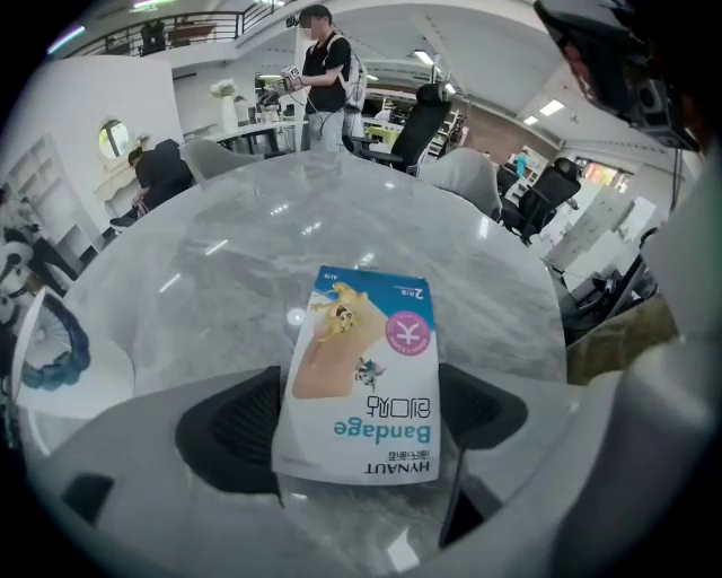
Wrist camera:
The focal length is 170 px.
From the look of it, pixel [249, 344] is 10.8 centimetres from the camera.
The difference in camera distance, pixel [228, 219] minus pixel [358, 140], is -89.6 centimetres.
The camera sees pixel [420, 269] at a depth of 17.4 centimetres.
